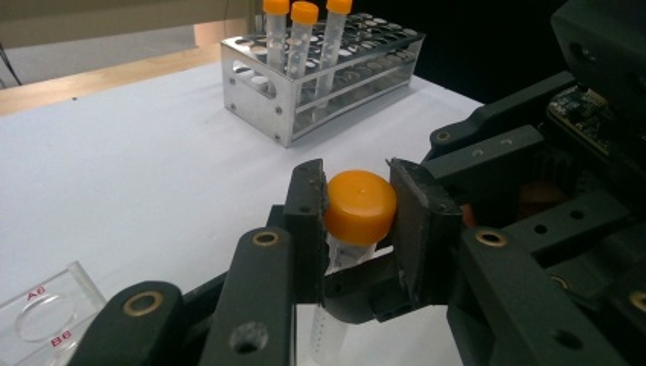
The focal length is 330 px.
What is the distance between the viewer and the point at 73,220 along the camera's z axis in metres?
0.235

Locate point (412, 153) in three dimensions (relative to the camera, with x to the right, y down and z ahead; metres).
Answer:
(0.094, -0.031, 0.348)

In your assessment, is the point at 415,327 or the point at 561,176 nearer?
the point at 561,176

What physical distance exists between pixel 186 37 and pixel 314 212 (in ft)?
8.342

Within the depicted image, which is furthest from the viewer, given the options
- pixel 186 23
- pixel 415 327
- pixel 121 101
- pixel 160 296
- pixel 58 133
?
pixel 186 23

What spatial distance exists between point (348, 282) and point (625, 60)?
0.301ft

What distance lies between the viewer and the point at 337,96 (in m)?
0.350

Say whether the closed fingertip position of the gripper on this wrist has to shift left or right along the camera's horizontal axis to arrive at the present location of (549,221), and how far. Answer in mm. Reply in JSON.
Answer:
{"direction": "right", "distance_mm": 53}

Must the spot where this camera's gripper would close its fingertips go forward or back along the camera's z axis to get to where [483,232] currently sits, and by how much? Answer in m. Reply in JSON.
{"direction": "back", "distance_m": 0.041}

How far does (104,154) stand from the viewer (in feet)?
0.953

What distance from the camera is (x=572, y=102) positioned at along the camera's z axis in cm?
11.0

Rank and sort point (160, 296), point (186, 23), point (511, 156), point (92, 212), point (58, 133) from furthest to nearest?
point (186, 23)
point (58, 133)
point (92, 212)
point (511, 156)
point (160, 296)

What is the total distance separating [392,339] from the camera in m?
0.200

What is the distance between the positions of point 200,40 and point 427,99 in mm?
2081

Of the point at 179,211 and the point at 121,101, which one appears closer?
the point at 179,211

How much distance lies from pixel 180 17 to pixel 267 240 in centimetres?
169.9

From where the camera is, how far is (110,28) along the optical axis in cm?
131.7

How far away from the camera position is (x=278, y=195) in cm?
27.8

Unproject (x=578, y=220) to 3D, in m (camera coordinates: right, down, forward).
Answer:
(0.069, 0.010, 0.088)

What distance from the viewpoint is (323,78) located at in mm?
316

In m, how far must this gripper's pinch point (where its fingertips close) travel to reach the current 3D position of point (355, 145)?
0.241

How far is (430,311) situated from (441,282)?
0.153 metres

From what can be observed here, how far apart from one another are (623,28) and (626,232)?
48 mm

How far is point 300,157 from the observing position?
32.2 centimetres

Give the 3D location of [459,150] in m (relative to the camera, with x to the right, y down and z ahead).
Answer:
(0.050, -0.012, 0.120)

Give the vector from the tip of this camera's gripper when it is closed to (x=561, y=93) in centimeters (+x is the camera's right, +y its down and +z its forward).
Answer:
(7.3, -3.3, 0.3)
